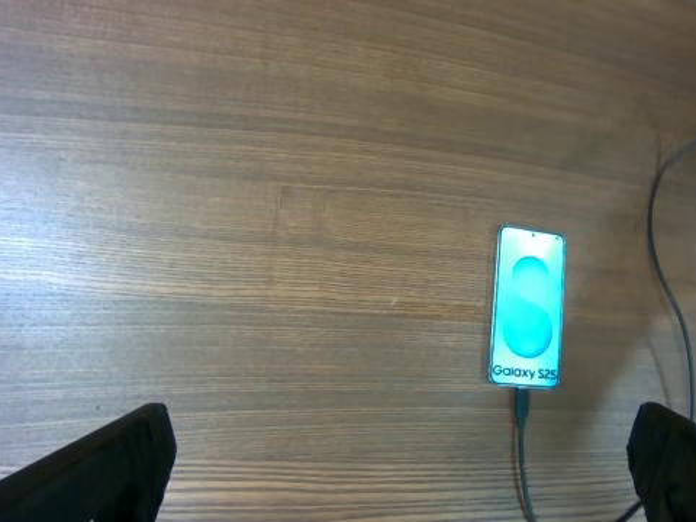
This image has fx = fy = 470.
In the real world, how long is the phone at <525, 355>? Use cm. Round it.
Roughly 15 centimetres at its longest.
